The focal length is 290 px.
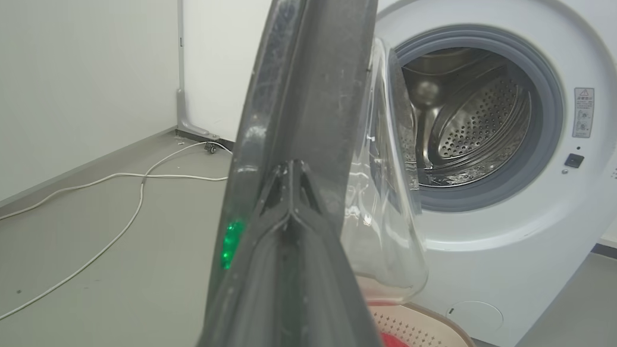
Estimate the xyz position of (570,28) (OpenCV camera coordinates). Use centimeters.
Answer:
(39.2, -21.6, 41.6)

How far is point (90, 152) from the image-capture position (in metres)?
0.97

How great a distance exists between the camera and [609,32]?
39.7 cm

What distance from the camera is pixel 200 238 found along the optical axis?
885 millimetres

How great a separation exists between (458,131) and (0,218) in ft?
4.57

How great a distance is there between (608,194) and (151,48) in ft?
4.48

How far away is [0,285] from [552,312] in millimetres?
1430

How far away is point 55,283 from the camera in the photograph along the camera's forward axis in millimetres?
672

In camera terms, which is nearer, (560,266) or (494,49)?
(494,49)

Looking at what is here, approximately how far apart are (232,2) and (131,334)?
3.648 feet

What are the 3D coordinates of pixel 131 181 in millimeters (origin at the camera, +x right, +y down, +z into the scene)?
(-670, 31, 1078)

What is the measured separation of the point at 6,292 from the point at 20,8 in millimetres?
684

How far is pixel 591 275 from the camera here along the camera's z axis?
100.5 centimetres

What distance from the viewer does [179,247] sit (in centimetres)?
84.2

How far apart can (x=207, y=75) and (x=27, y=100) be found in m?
0.66

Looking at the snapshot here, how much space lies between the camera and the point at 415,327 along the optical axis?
618 mm

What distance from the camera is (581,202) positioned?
0.51 metres

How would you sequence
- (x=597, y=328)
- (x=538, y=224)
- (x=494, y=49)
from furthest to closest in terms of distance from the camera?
1. (x=597, y=328)
2. (x=538, y=224)
3. (x=494, y=49)

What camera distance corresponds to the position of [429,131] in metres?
0.92

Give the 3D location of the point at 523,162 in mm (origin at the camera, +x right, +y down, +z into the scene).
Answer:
(387, -19, 529)

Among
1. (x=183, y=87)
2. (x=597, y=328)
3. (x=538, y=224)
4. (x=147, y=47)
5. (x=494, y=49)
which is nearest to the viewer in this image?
(x=494, y=49)

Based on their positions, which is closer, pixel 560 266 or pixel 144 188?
pixel 560 266
